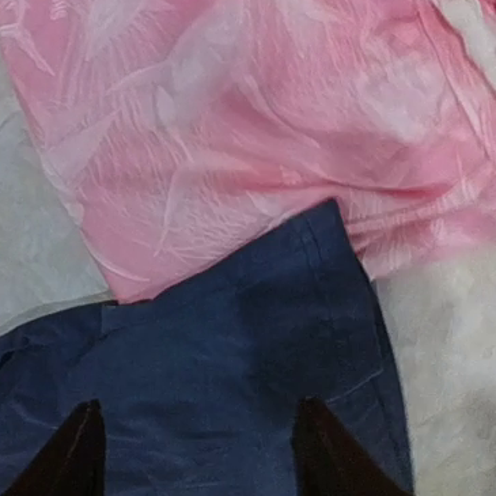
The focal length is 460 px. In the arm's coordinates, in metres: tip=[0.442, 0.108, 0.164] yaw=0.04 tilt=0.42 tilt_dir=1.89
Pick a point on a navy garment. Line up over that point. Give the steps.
Navy garment: pixel (199, 373)
Going straight down, the gripper lands at: (230, 284)
Gap right in the image ≈ -0.018 m
Gap up in the image ≈ -0.054 m
Image right, in the arm's axes = (cos(yaw), sin(yaw)) = (cos(0.04), sin(0.04)) = (0.999, 0.040)
Image up, in the arm's axes = (-sin(yaw), cos(yaw)) = (-0.040, 0.999)
Move = gap right × image right + gap up × image up = -0.018 × (0.999, 0.040) + (-0.054) × (-0.040, 0.999) = (-0.016, -0.055) m
Goal = tip + move = (0.442, 0.108) + (-0.016, -0.055) = (0.426, 0.053) m
Distance to move = √((-0.016)² + (-0.055)²) = 0.057 m
Lined up before moving (within 0.02 m)? 0.057 ≥ 0.02, so no
